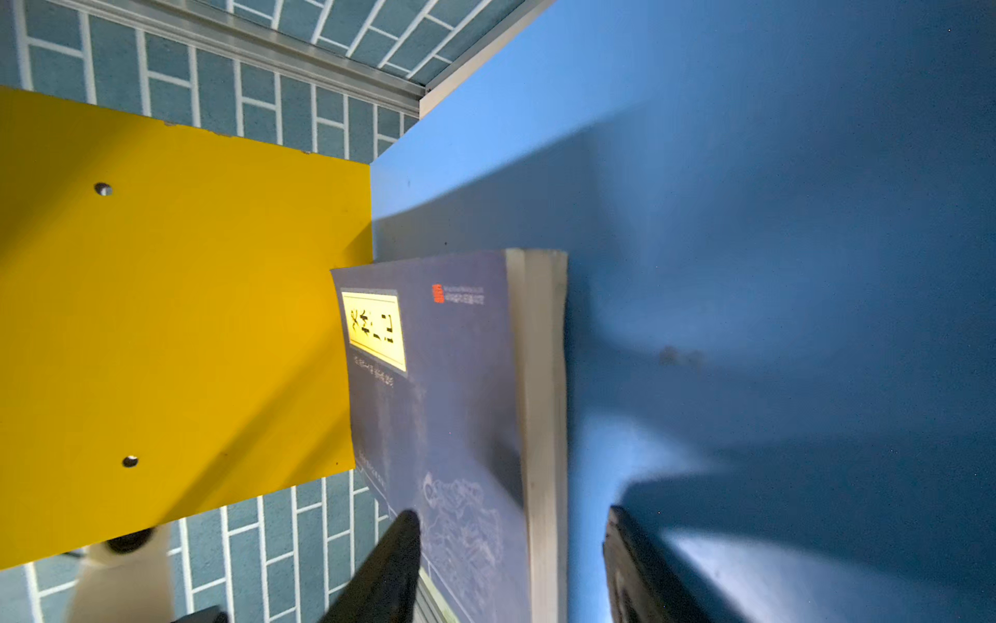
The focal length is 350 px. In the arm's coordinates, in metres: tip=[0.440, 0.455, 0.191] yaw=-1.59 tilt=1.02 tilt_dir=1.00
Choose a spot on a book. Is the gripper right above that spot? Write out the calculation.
Book: at (451, 323)
Spot straight below the gripper: (527, 516)
Gap right in the picture ≈ -0.027 m
Gap up in the picture ≈ 0.050 m
Picture right, in the arm's axes = (cos(yaw), sin(yaw)) = (cos(-1.59), sin(-1.59)) = (-0.019, -1.000)
Picture up, in the arm's axes = (-sin(yaw), cos(yaw)) = (1.000, -0.019)
Move = gap right × picture right + gap up × picture up = -0.027 × (-0.019, -1.000) + 0.050 × (1.000, -0.019) = (0.051, 0.026) m
Target = tip + move = (0.440, 0.455) + (0.051, 0.026) = (0.491, 0.481) m
Distance to move = √(0.051² + 0.026²) = 0.057 m
Lined up (within 0.02 m)? 0.057 ≥ 0.02, so no
